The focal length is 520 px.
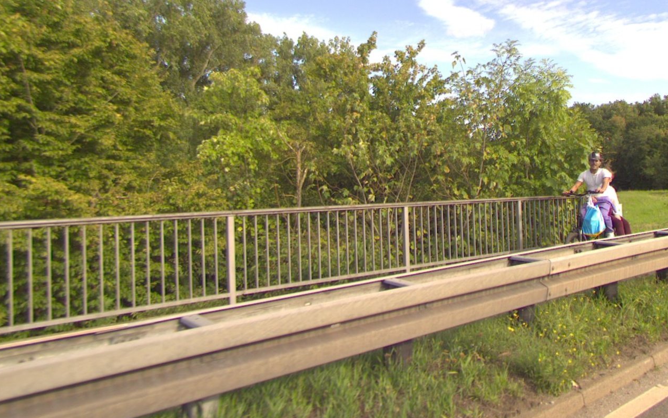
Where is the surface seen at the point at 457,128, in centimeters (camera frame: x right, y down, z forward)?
(268, -166, 1107)

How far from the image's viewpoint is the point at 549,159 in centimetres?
941

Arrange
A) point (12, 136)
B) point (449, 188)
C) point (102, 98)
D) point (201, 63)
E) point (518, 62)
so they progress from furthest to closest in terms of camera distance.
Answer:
point (201, 63), point (102, 98), point (12, 136), point (449, 188), point (518, 62)

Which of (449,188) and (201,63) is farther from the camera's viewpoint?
(201,63)

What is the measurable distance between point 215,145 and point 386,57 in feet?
15.1

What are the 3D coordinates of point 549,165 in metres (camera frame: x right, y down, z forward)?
(4.02, -0.78, 9.41)

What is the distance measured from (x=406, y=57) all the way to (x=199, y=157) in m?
6.32

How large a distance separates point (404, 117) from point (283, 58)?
70.1 meters

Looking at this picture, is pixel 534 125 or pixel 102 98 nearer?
pixel 534 125

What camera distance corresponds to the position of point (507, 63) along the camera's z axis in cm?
909

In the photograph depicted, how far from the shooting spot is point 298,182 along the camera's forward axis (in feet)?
47.9

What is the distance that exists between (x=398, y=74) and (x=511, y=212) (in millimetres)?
5701

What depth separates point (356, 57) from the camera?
13.2 metres

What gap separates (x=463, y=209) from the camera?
9433mm

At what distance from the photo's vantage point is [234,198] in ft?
45.7

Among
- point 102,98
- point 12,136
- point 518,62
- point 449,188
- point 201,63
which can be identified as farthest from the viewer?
point 201,63

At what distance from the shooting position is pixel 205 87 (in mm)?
12568

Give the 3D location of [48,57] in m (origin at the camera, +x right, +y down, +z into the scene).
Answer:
(-4.91, -2.53, 9.41)

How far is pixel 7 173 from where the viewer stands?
954 centimetres

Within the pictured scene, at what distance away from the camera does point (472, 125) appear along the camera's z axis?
941 centimetres

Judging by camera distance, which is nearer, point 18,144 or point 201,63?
point 18,144

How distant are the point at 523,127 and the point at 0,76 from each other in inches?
356

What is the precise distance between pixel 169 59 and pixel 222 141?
168 feet
